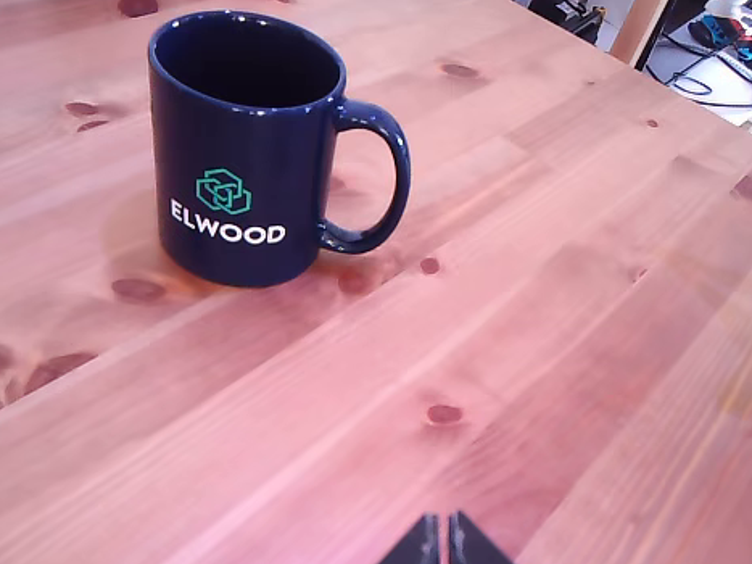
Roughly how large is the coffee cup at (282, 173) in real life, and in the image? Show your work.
Actual span ~ 12.1 cm
Opposite edges: (273, 16), (289, 280)
Span in pixels = sqrt((289 - 273)**2 + (280 - 16)**2) = 264 px
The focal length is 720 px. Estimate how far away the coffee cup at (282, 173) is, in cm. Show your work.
Depth = focal length * actual span / span in pixels = 720 * 12.1 / 264 = 33.0 cm
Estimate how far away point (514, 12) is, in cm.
64.7
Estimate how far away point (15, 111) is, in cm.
40.4
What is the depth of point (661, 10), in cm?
81.0
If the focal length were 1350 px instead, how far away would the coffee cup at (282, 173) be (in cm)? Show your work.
Depth = focal length * actual span / span in pixels = 1350 * 12.1 / 264 = 61.9 cm
